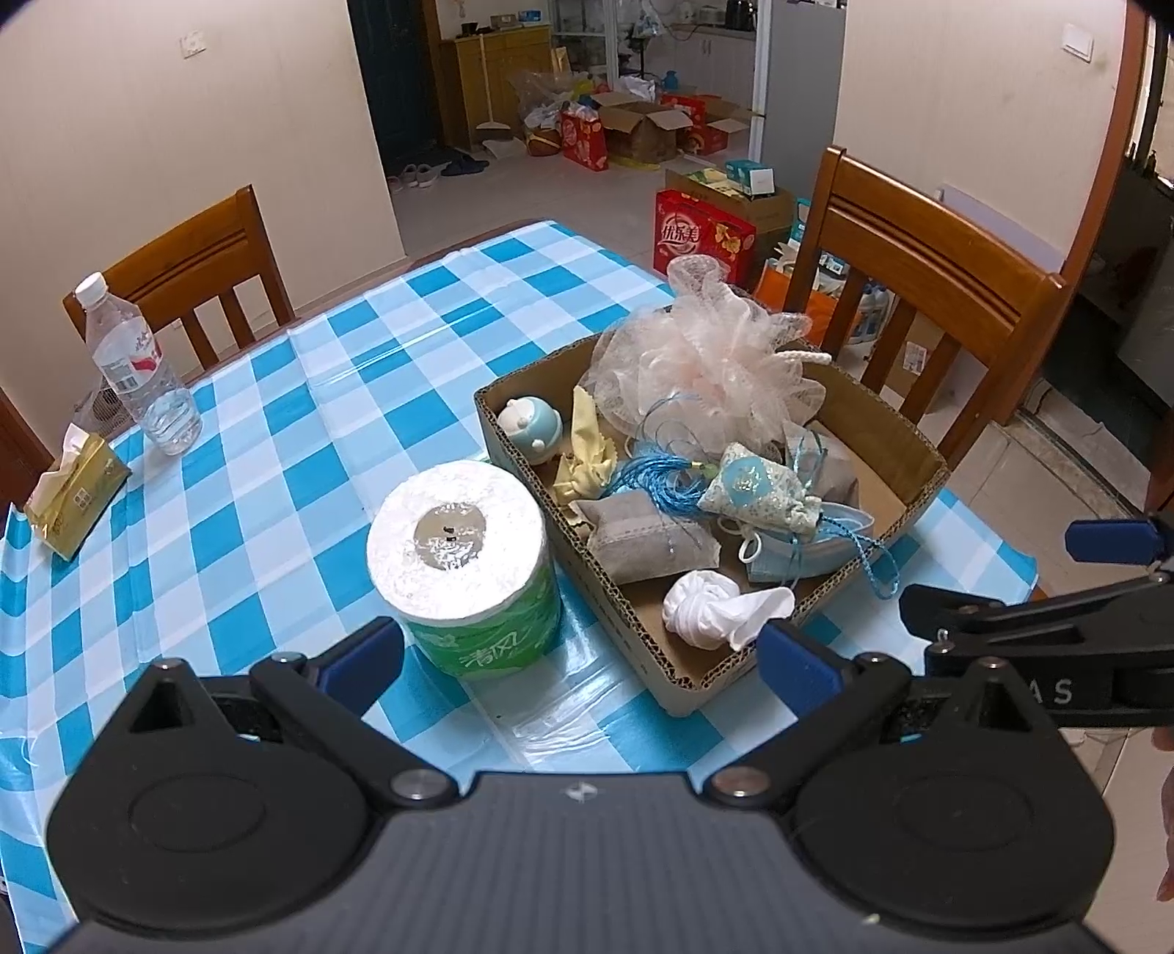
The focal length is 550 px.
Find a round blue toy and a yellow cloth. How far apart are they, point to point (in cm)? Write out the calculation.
Round blue toy: at (531, 429), depth ≈ 37.9 cm
Yellow cloth: at (579, 454), depth ≈ 37.9 cm
Offset across the image ≈ 3.7 cm
Depth offset = 37.9 - 37.9 = 0.0 cm
Straight-line distance = √(offset across the image² + depth offset²) = √(3.7² + 0.0²) = 3.7 cm
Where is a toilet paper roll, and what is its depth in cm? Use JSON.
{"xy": [463, 564], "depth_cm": 27.4}
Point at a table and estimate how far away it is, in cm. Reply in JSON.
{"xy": [263, 422], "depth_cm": 50.1}
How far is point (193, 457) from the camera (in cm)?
47.8
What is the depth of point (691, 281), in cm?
35.8
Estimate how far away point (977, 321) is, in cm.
52.3
